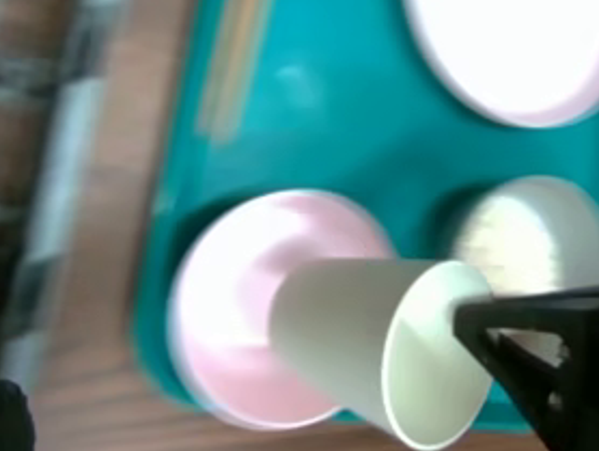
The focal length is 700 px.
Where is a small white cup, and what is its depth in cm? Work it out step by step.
Location: (363, 339)
Endpoints: (380, 260), (380, 426)
Span in the image = 426 − 260 = 166 px
Real span ≈ 7.0 cm
Depth = focal length × real span / span in the image = 700 × 7.0 / 166 = 29.5 cm
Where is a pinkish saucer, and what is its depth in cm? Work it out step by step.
Location: (291, 227)
Endpoints: (229, 422), (311, 190)
Span in the image = √((311 − 229)² + (422 − 190)²) = 246 px
Real span ≈ 11.8 cm
Depth = focal length × real span / span in the image = 700 × 11.8 / 246 = 33.6 cm
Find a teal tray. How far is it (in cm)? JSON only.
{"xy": [315, 108], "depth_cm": 40.4}
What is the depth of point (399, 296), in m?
0.283
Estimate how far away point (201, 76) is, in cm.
37.1
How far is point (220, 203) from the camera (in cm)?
38.1
